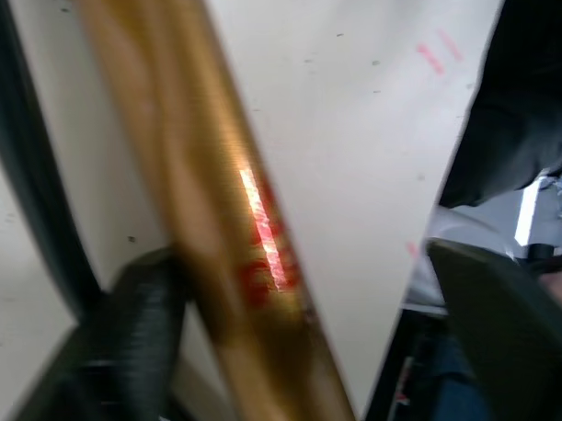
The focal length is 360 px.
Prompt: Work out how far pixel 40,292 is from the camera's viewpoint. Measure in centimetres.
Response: Estimated at 7.6 cm.

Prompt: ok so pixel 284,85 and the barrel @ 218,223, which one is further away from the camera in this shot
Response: That would be pixel 284,85.

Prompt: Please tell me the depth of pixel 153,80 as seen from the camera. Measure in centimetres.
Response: The depth is 7.7 cm.

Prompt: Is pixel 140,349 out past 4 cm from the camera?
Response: yes

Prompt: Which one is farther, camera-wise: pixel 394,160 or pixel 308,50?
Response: Pixel 394,160, it's more distant.

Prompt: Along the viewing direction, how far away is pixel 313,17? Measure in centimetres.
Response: Its depth is about 13.0 cm.

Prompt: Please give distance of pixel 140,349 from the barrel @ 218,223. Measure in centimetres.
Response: About 2.9 cm apart.

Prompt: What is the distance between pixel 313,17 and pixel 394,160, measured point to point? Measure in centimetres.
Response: Approximately 6.3 cm.

